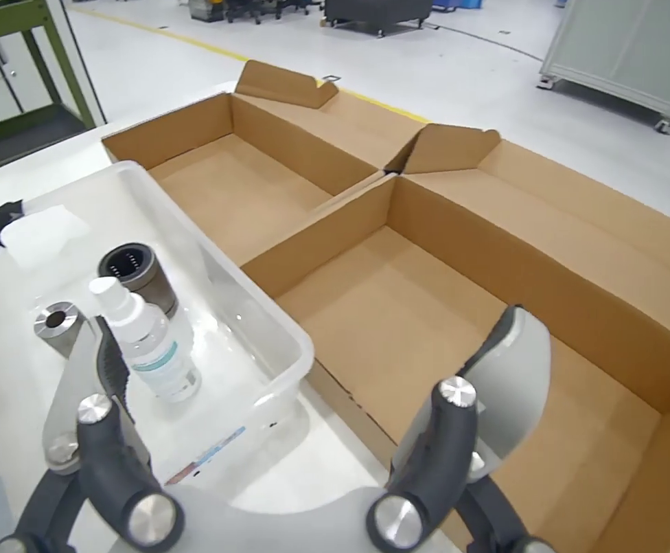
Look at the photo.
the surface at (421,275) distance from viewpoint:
37 cm.
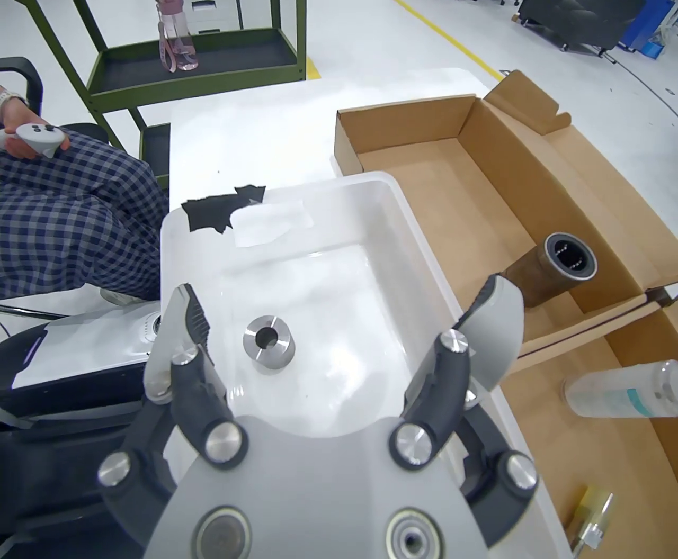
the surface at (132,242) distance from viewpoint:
46 cm.
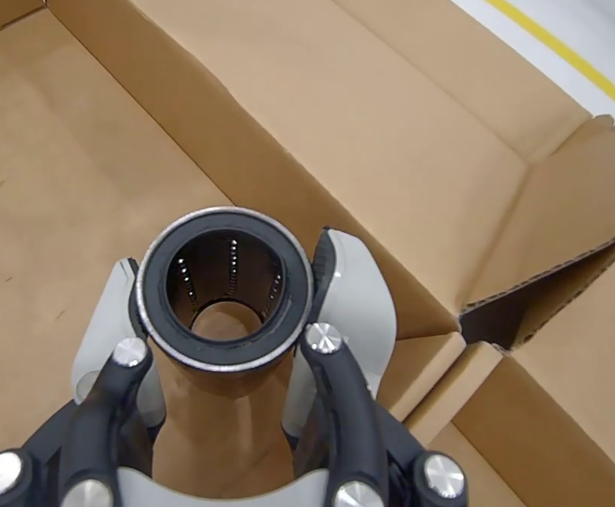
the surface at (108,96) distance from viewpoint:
21 cm.
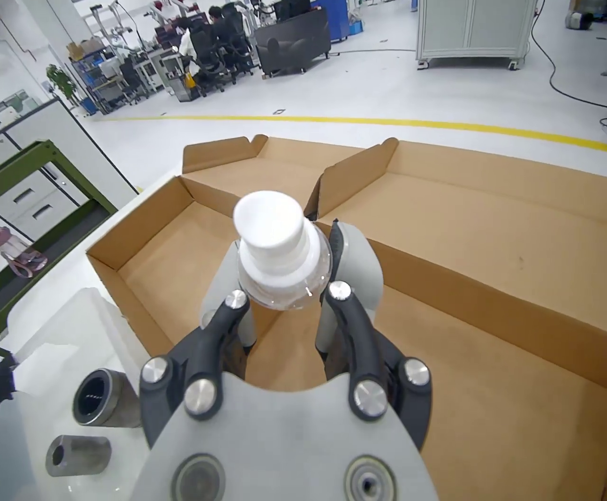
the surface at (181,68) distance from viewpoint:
351 cm.
